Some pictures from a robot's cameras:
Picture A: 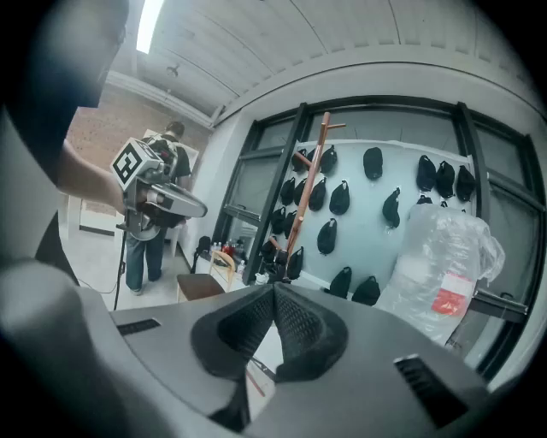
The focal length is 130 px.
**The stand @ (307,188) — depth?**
around 1.7 feet

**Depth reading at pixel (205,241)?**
around 5.3 feet

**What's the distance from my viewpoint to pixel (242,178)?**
around 5.7 feet

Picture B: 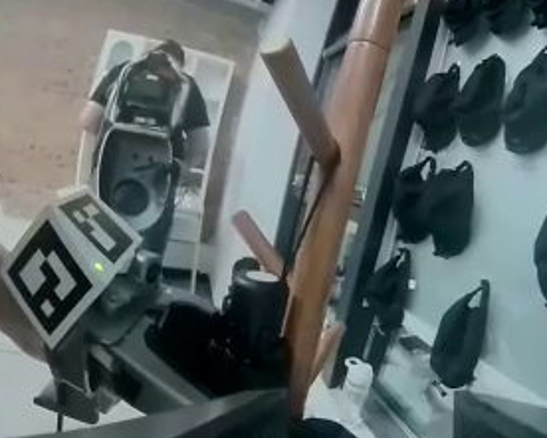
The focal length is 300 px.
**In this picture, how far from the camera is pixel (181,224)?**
around 8.5 feet

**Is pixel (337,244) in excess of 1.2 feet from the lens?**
no

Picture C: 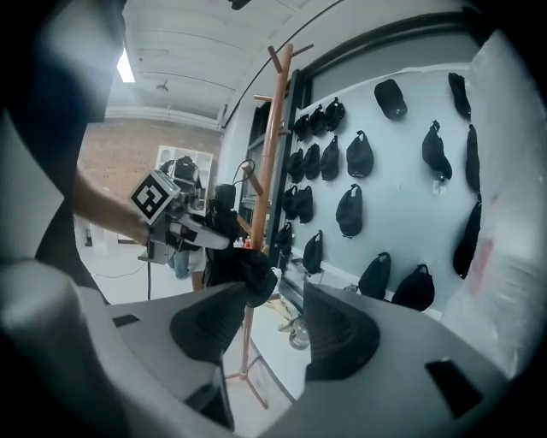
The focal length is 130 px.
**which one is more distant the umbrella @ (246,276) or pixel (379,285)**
pixel (379,285)

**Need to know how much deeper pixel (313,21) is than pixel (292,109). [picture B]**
around 4.9 feet

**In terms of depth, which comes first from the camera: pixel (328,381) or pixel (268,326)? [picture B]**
pixel (268,326)

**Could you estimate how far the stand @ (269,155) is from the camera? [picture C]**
around 1.0 feet

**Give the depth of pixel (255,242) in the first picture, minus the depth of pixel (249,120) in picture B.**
-2.7 feet

